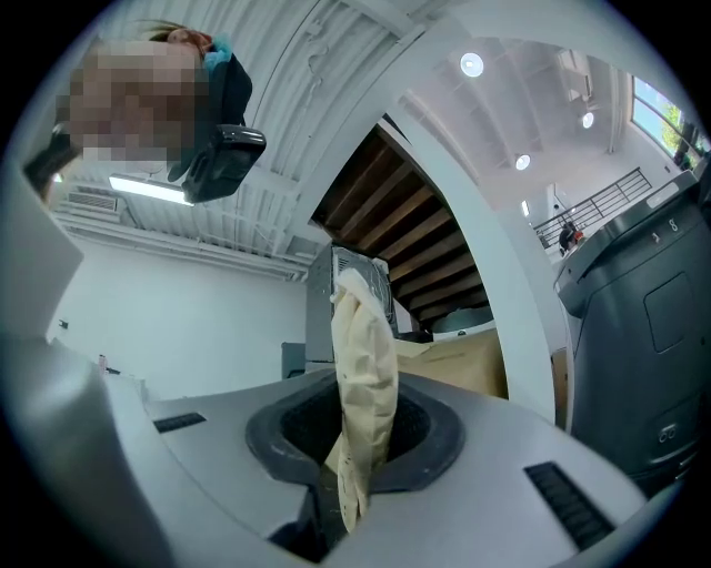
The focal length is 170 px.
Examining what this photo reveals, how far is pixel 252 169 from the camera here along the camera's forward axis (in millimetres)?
1336

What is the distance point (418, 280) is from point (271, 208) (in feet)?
6.950

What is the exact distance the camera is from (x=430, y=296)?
7.256 feet

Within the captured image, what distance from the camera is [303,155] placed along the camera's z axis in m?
1.361

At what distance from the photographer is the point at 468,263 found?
1609mm

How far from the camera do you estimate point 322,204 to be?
78.41 inches

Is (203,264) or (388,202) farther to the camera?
(203,264)

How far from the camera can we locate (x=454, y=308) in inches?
82.92

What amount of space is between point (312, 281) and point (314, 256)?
3.991ft

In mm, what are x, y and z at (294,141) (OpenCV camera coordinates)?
(-578, -1328, 1216)

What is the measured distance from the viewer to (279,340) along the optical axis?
2.421 metres

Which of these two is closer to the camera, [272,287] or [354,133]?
[354,133]

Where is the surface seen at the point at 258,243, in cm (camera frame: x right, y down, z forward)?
(-161.1, -67.4, 245.4)

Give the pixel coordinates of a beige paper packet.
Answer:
(363,356)

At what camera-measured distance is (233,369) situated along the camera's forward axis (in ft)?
6.140

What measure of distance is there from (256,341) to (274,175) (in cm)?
221.5

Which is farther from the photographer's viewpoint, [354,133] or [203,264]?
[203,264]

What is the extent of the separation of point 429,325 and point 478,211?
242.9 centimetres
